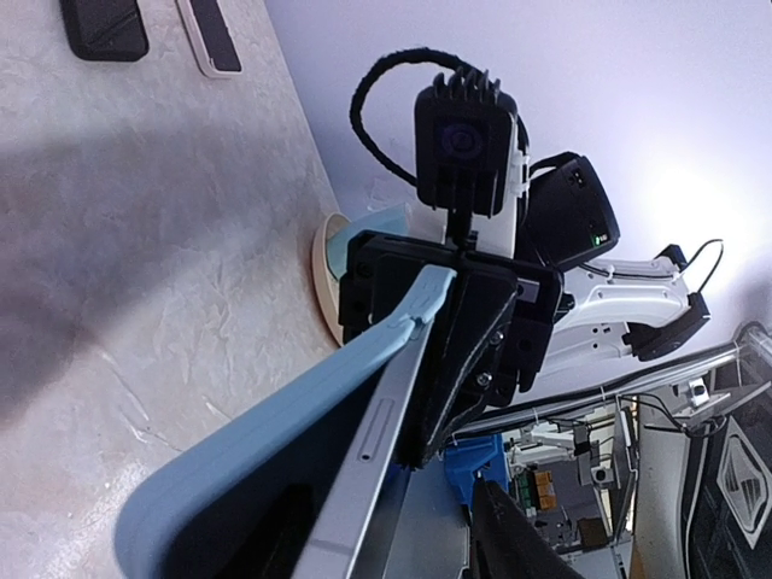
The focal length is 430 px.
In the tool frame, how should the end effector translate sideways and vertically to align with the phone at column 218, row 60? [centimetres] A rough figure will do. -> left: 16 cm, then up: 13 cm
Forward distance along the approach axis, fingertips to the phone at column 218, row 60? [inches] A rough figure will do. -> 14 in
